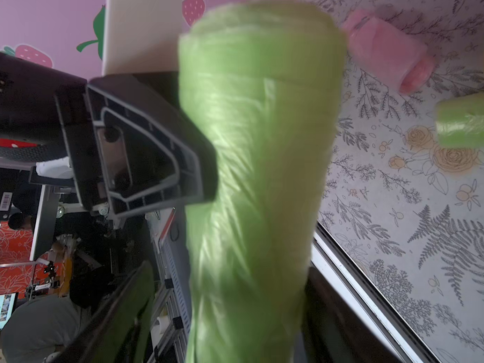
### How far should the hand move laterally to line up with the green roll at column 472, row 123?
Maybe 253 mm to the right.

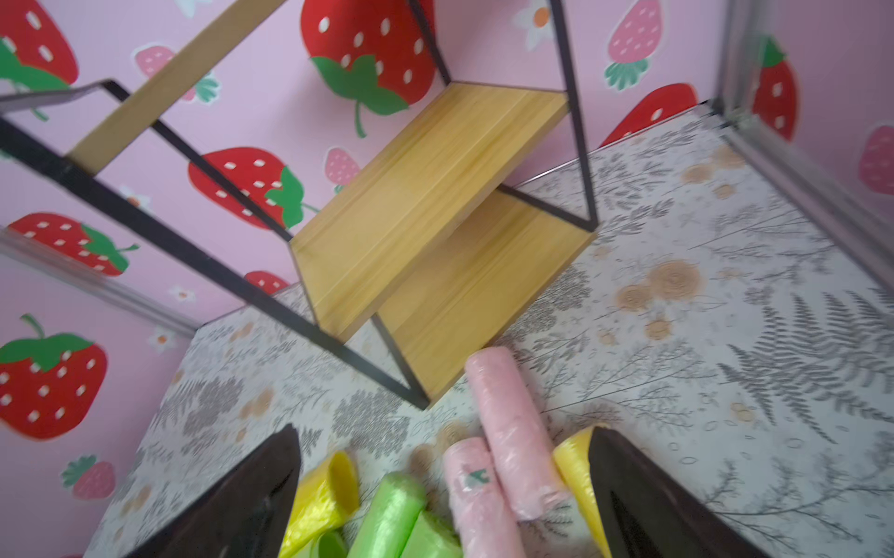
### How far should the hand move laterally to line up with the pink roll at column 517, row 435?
Maybe 65 mm to the right.

